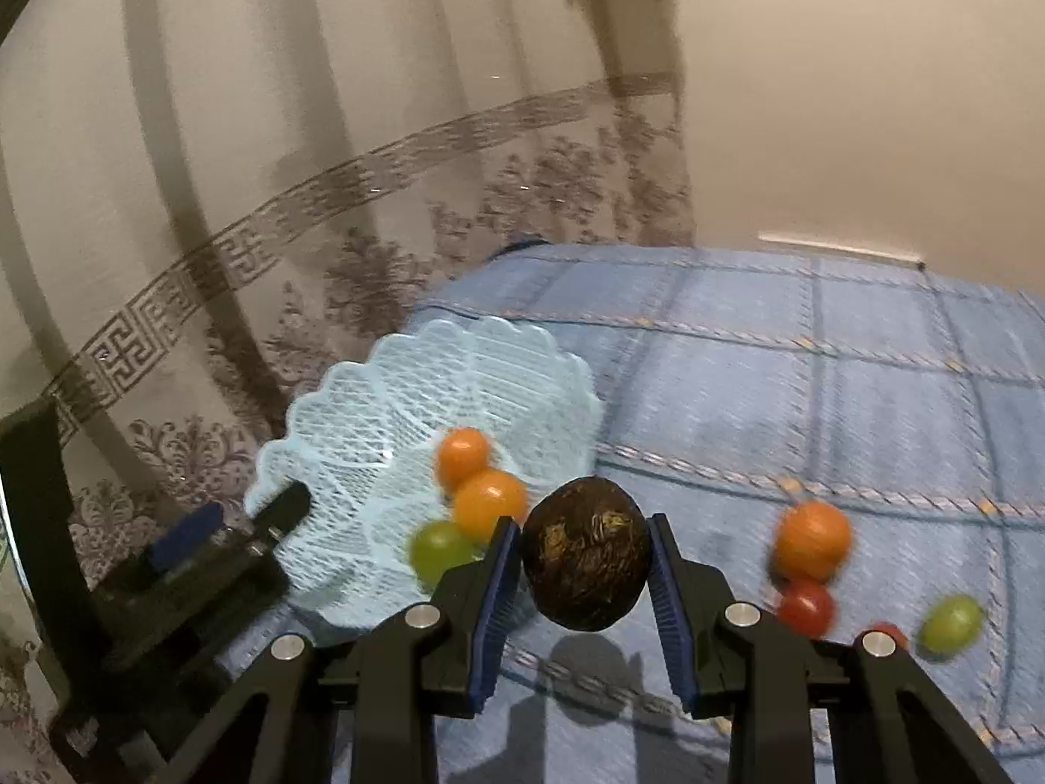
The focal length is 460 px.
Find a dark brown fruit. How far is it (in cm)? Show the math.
Position in the image: (584, 546)
Edge pixels: (526, 574), (649, 535)
Span in pixels = √((649 - 526)² + (574 - 535)²) = 129 px
Real span ≈ 3.1 cm
Depth = focal length × real span / span in pixels = 460 × 3.1 / 129 = 11.1 cm
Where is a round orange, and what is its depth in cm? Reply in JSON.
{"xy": [812, 543], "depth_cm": 17.4}
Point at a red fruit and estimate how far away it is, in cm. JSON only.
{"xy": [808, 607], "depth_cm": 16.1}
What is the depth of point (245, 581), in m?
0.117
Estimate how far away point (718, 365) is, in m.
0.309
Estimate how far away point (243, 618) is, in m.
0.113
